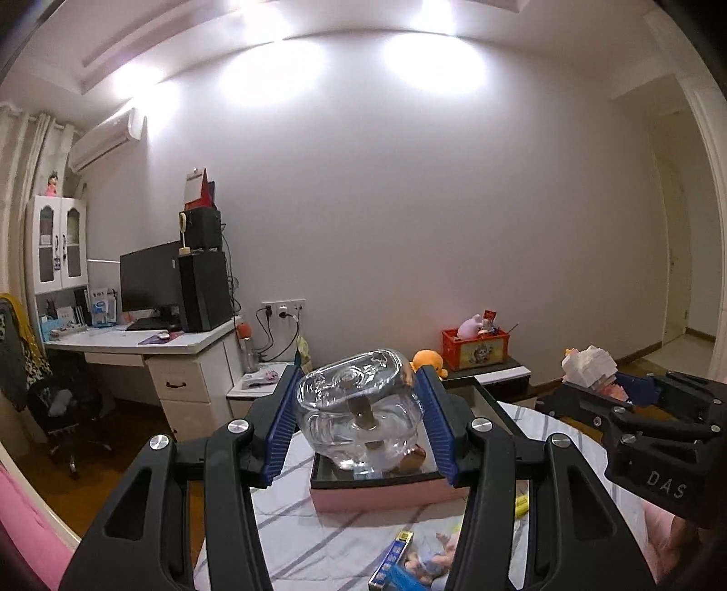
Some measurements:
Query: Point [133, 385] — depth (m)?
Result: 1.549
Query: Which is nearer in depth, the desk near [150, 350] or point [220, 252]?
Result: desk near [150, 350]
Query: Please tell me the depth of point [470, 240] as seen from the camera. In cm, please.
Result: 140.4
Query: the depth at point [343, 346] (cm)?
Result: 147.6
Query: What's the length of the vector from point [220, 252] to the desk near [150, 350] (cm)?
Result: 59.6
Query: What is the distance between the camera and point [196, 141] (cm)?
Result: 129.8
